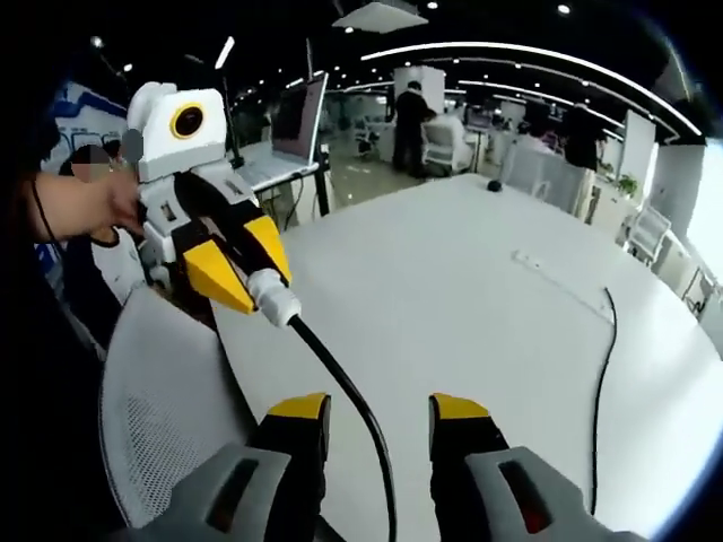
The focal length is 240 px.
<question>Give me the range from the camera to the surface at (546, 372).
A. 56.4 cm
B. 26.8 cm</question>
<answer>B.</answer>
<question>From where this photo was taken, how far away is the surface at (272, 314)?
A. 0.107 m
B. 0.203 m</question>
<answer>A.</answer>
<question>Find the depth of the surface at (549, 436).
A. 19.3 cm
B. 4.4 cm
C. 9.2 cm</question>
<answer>A.</answer>
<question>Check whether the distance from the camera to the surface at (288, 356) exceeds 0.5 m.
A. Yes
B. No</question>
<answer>B.</answer>
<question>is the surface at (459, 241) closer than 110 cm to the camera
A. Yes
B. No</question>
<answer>A.</answer>
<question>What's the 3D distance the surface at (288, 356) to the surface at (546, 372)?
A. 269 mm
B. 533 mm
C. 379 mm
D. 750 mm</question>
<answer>C.</answer>
